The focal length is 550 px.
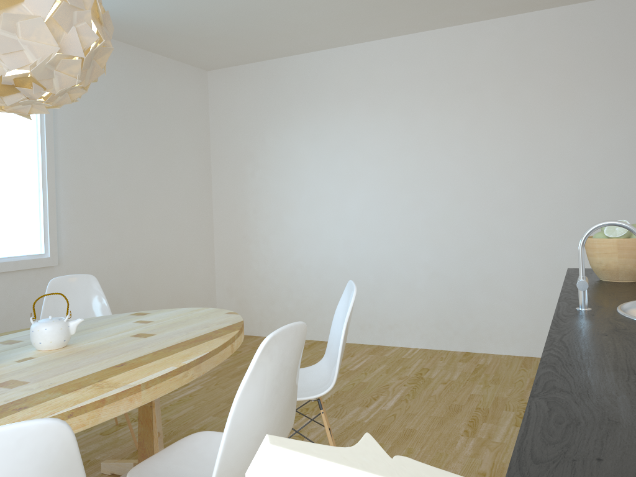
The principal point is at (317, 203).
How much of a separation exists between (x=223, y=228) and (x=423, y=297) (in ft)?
7.05

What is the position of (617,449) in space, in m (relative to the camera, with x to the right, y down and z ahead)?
(0.32, 0.26, 0.58)

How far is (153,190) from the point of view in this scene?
490 cm

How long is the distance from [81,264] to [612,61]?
4.25 metres

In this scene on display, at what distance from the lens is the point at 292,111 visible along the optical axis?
5245mm

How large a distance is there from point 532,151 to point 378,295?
1773 mm

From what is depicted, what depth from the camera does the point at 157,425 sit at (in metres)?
2.43

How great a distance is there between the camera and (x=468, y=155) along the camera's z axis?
178 inches

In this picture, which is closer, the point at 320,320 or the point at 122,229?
the point at 122,229

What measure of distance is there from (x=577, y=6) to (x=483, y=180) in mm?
1476

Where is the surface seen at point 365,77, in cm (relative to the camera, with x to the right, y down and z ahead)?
(42, -113, 492)

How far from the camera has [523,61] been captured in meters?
4.33

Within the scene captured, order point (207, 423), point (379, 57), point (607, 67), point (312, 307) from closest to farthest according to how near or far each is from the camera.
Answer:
1. point (207, 423)
2. point (607, 67)
3. point (379, 57)
4. point (312, 307)

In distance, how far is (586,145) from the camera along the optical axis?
4.14m

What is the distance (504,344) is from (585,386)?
3.89 meters

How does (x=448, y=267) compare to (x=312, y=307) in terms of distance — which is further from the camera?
(x=312, y=307)

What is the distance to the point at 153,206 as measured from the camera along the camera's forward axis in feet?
16.0

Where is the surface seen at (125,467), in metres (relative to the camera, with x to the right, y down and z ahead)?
(-0.90, 1.23, 2.56)

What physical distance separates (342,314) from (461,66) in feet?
9.28

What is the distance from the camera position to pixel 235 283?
18.2 ft

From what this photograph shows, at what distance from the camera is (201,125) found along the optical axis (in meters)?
5.56

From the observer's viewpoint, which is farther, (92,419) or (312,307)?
(312,307)

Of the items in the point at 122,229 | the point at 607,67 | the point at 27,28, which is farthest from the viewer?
the point at 122,229
